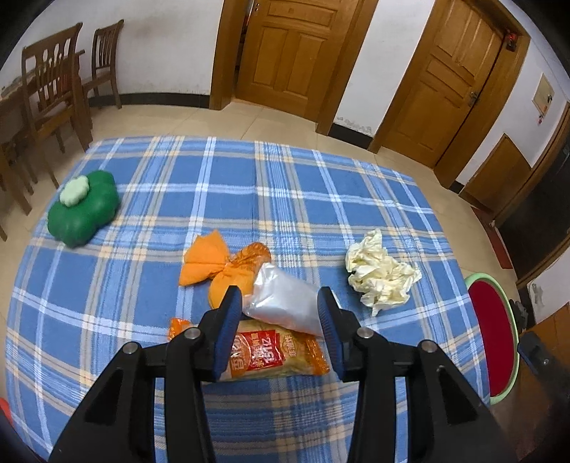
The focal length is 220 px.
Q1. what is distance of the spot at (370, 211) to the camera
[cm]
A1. approximately 25.7 centimetres

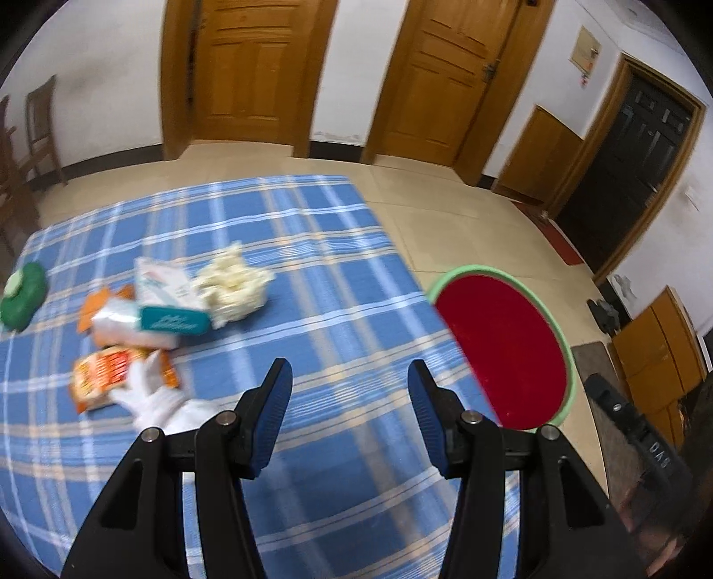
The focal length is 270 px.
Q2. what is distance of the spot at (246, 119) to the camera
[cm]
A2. approximately 150.2 centimetres

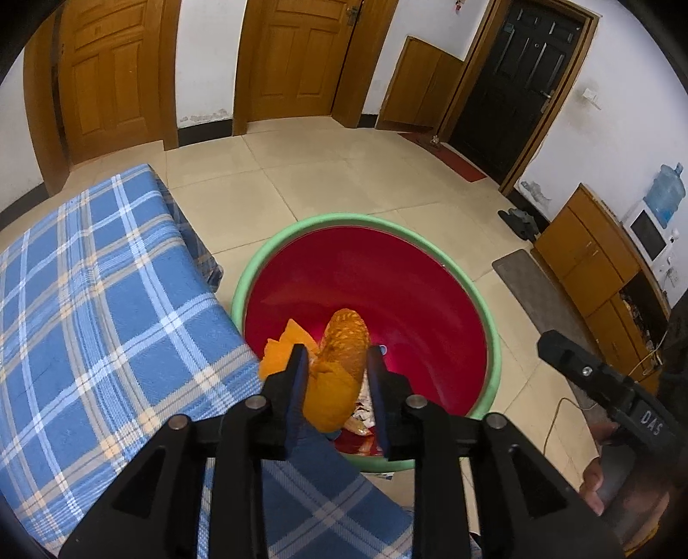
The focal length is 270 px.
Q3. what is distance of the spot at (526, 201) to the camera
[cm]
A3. approximately 169.3 centimetres

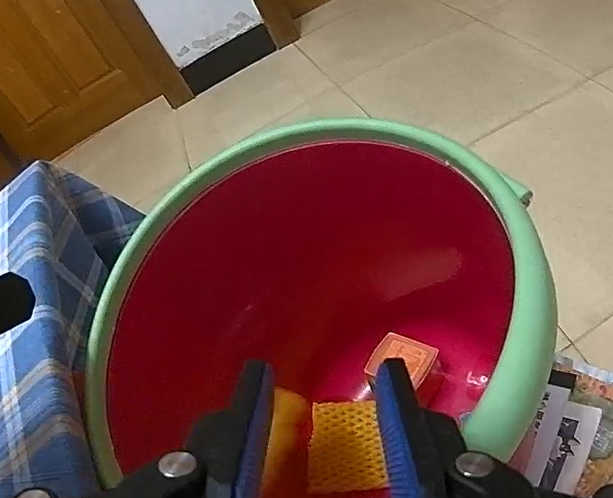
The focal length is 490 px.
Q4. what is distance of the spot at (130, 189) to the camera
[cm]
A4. approximately 149.7 centimetres

